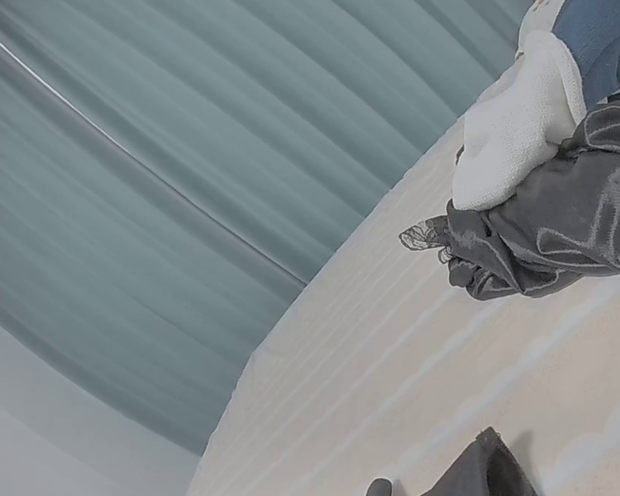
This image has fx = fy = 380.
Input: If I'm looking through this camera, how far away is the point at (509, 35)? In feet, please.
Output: 4.2 feet or so.
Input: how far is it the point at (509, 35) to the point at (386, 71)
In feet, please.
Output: They're about 1.7 feet apart.
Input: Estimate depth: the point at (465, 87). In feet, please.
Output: Roughly 4.6 feet from the viewpoint.
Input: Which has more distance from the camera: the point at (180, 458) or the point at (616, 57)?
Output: The point at (180, 458) is the farther one.
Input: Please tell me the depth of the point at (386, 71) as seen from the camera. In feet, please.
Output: 4.7 feet or so.
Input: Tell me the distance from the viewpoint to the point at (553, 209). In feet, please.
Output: I'd say 0.7 feet.
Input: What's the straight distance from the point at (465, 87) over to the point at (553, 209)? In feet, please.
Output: I'd say 4.6 feet.
